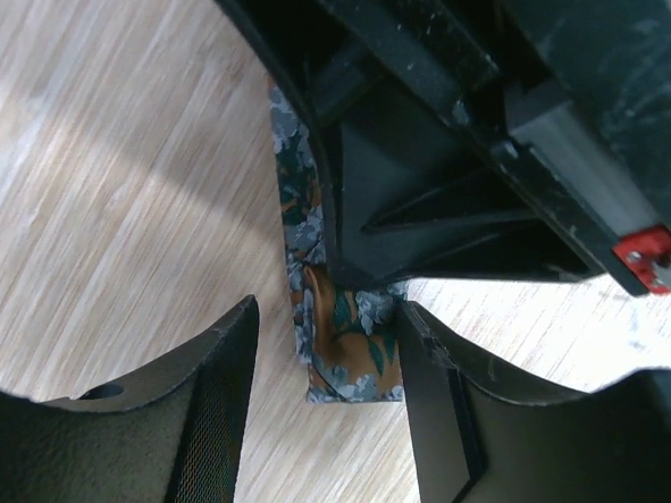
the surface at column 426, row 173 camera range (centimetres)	8.9
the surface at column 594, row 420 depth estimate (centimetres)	4.4
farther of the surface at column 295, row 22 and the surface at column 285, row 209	surface at column 285, row 209
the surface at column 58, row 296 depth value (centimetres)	15.4
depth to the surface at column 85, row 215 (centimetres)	15.0
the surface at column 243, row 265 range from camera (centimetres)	15.7
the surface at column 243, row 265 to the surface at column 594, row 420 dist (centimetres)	12.8
